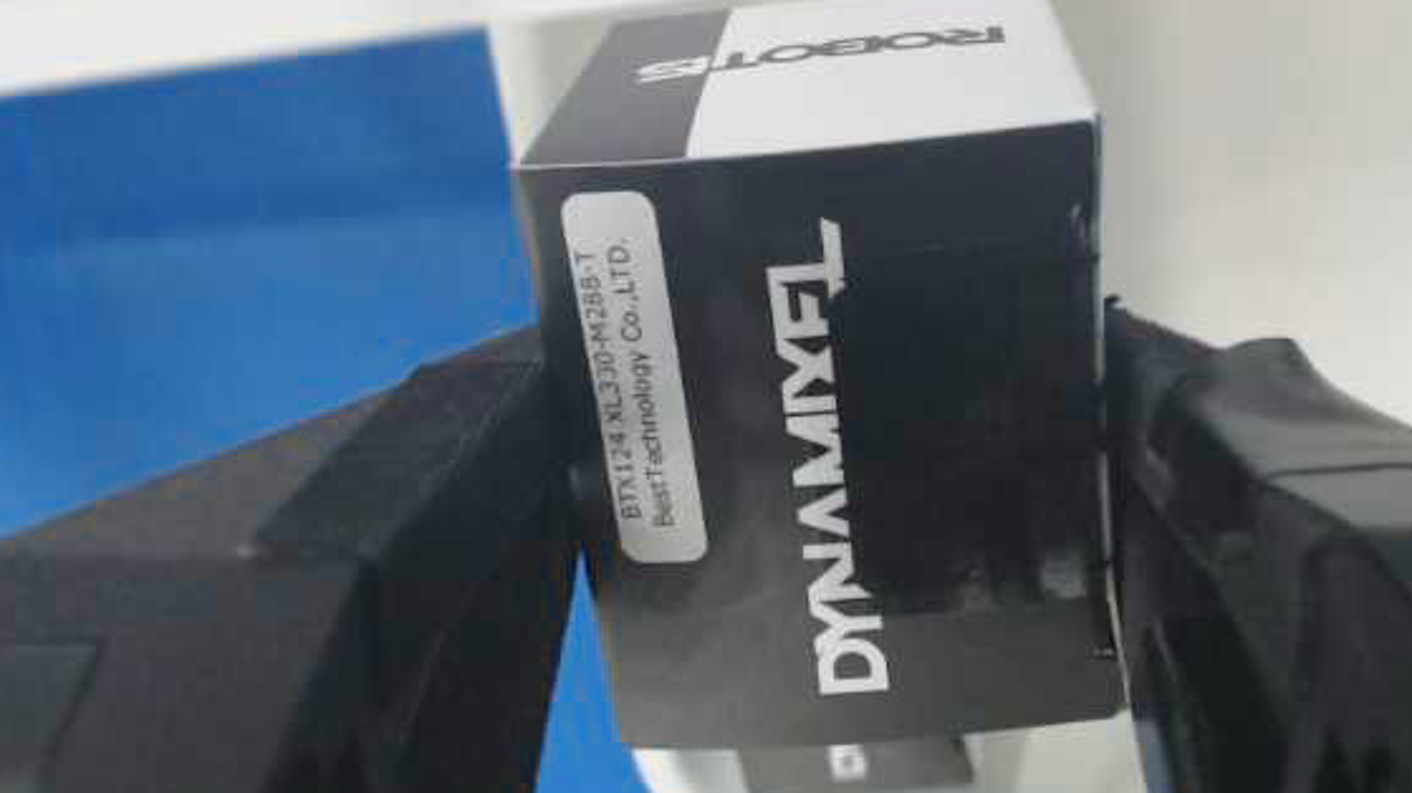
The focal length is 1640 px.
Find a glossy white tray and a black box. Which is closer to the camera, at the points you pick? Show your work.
Glossy white tray: at (1340, 122), depth ≈ 32.7 cm
Black box: at (819, 428), depth ≈ 12.0 cm
Comparison: 12.0 < 32.7
Closer: black box
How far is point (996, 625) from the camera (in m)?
0.13
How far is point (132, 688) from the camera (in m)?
0.08
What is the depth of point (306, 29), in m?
0.27
